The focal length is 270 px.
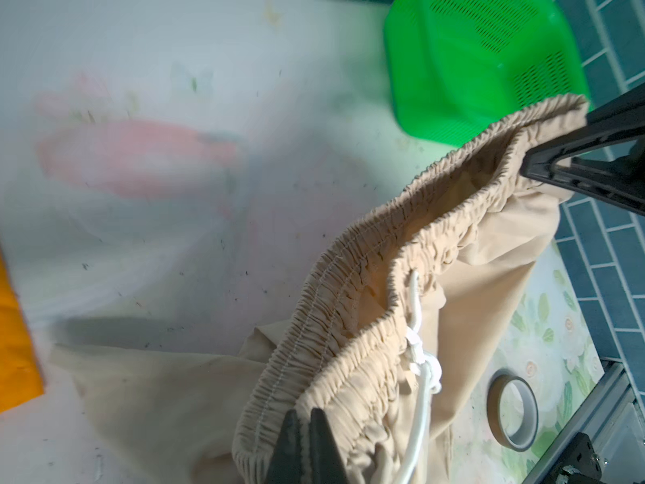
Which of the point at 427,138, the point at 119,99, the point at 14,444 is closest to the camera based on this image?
the point at 14,444

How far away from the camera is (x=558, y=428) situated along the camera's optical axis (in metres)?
0.466

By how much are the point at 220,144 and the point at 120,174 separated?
0.098 meters

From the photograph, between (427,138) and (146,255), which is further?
(427,138)

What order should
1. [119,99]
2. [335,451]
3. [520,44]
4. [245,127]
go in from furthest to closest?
[520,44] > [245,127] > [119,99] > [335,451]

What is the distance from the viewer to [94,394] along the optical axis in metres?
0.191

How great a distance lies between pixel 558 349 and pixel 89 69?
2.517 feet

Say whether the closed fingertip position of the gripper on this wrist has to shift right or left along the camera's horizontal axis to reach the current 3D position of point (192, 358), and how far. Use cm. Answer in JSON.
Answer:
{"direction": "left", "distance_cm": 10.6}

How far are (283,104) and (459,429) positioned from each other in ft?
1.497

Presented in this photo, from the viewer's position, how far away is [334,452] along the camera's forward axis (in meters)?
0.069

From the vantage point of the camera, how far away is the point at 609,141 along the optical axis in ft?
0.491

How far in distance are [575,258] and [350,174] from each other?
0.533 metres

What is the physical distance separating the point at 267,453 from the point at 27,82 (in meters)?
0.327

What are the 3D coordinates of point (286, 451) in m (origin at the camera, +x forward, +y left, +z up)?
(0.069, 0.010, -0.052)

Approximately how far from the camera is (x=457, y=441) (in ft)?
1.174

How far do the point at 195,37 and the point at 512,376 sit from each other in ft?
1.939

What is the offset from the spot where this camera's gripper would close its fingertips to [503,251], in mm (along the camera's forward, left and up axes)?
(110, -133, 50)

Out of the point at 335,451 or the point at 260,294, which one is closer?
the point at 335,451

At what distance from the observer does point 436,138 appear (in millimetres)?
430

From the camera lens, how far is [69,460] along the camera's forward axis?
17.8 centimetres

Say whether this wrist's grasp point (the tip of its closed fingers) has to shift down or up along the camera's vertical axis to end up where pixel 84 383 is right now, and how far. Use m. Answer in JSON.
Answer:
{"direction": "down", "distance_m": 0.044}

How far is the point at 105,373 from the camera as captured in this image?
195mm

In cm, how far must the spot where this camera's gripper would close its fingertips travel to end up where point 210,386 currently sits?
17.4

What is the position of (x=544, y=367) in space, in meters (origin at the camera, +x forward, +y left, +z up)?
(0.480, -0.379, -0.202)

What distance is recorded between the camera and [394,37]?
1.385 ft

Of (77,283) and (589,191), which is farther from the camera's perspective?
(77,283)

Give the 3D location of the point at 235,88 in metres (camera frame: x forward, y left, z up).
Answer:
(0.312, 0.100, 0.161)
